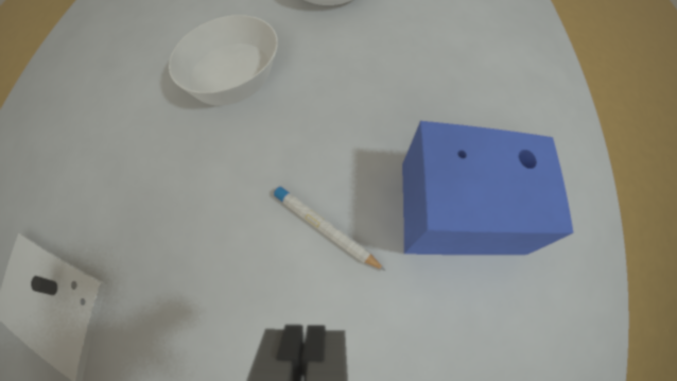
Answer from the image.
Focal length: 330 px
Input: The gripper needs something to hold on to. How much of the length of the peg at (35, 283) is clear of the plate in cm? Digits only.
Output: 2.6
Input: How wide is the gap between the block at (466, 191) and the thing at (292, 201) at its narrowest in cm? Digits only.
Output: 2.2
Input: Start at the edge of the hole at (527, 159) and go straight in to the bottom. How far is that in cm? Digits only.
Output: 1.6
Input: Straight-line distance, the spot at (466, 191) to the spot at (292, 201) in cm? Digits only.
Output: 13.9
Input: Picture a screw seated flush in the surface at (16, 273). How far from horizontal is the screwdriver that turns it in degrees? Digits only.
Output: 90
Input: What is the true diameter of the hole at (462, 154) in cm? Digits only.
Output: 0.7
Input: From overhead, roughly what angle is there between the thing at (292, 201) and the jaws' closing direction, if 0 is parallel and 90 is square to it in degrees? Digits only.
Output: 37
